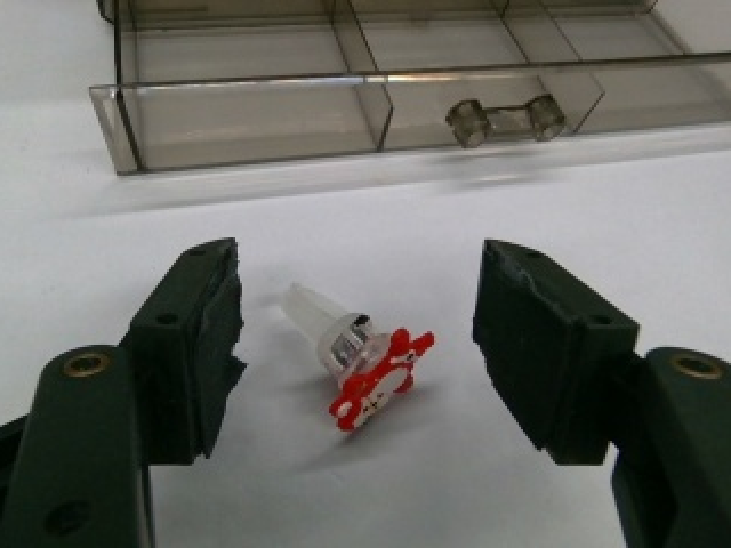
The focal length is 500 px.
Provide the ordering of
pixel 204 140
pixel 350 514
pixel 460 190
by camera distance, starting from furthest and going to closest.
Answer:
pixel 460 190 > pixel 204 140 > pixel 350 514

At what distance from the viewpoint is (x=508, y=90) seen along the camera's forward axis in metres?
0.147

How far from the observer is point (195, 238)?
0.426ft

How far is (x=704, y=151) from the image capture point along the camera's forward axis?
0.609 ft

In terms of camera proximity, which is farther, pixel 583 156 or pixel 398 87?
pixel 583 156

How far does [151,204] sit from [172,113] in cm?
2.6

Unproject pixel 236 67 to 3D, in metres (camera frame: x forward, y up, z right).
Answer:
(0.169, 0.072, -0.045)

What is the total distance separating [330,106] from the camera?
136 millimetres

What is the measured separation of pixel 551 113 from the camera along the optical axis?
152 mm

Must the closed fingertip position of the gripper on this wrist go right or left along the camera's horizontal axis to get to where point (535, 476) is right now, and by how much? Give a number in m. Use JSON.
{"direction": "right", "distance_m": 0.037}

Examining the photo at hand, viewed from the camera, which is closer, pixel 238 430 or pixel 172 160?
pixel 238 430

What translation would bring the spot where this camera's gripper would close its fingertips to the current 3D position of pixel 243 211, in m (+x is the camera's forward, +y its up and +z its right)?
(0.024, 0.025, -0.035)

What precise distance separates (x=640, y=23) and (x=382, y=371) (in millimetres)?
213

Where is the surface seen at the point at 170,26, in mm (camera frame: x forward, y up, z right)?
(174, 90, -71)

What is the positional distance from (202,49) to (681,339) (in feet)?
0.575

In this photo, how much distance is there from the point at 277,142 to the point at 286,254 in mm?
35

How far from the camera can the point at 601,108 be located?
0.548ft

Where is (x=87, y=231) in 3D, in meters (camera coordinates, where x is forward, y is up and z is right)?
(0.125, 0.011, -0.074)

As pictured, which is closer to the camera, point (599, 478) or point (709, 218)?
point (599, 478)

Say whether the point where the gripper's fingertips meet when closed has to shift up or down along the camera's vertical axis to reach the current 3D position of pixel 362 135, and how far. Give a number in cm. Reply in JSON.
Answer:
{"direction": "up", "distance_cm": 4.9}

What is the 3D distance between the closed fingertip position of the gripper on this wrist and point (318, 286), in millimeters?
20

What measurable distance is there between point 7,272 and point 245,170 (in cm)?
6.8

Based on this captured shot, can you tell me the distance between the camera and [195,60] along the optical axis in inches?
6.58

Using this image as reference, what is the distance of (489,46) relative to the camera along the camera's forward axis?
7.78 inches

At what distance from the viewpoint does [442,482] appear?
0.108 metres

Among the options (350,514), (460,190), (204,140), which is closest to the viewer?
(350,514)

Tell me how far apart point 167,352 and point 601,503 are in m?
0.098
